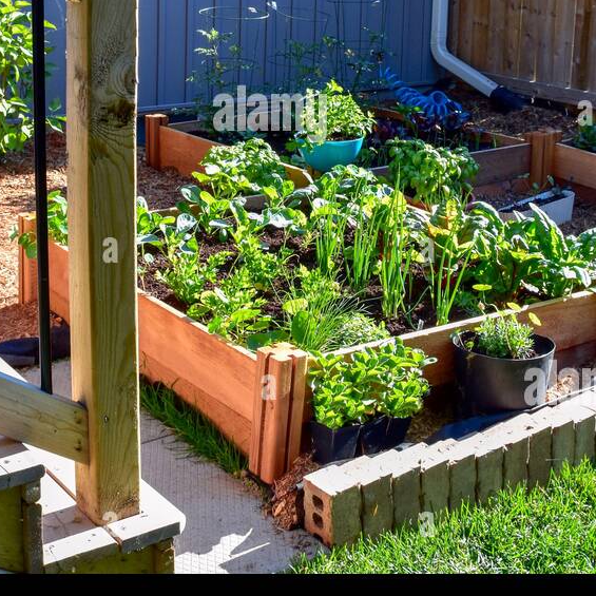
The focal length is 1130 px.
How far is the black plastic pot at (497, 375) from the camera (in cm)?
347.5
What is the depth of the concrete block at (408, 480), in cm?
289.6
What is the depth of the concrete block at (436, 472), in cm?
293.6
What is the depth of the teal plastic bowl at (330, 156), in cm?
585.9
